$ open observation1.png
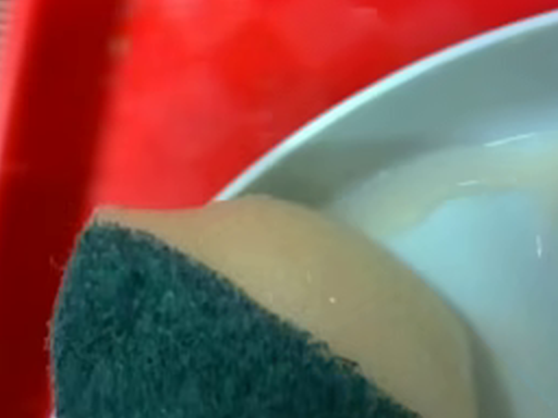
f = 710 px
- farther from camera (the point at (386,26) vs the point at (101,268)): The point at (386,26).
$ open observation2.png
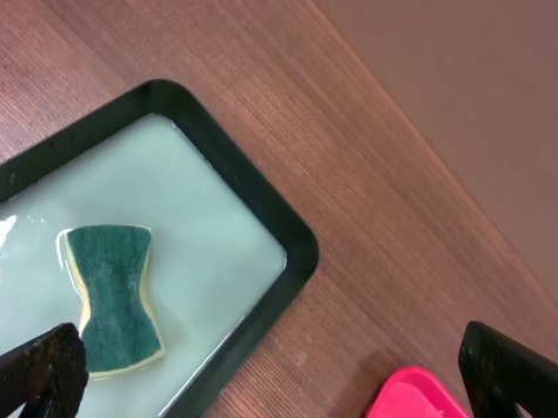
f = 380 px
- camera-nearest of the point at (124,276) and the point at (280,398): The point at (124,276).
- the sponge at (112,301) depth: 22.6 cm.
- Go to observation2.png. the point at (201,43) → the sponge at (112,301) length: 25.2 cm.
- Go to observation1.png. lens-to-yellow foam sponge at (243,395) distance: 7.6 cm.
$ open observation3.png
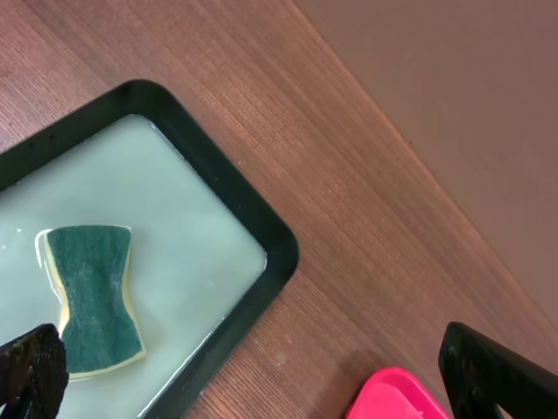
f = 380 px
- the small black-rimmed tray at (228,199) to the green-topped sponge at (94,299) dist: 13.0 cm.
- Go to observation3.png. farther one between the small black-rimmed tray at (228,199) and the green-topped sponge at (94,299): The small black-rimmed tray.
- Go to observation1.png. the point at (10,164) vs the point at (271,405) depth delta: 2.1 cm.
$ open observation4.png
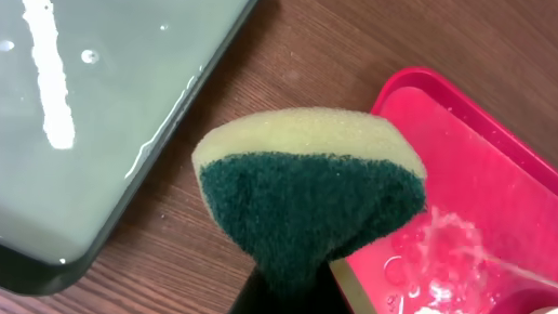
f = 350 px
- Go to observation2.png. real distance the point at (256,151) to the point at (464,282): 28.2 cm.
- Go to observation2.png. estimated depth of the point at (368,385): 33.1 cm.
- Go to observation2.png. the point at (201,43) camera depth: 35.7 cm.
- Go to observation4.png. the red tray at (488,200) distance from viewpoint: 33.3 cm.
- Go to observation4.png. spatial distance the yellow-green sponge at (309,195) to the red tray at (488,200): 32.8 cm.
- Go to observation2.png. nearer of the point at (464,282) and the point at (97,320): The point at (97,320).
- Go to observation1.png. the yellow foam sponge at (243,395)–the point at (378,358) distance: 2.0 cm.
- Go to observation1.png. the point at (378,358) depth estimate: 8.9 cm.
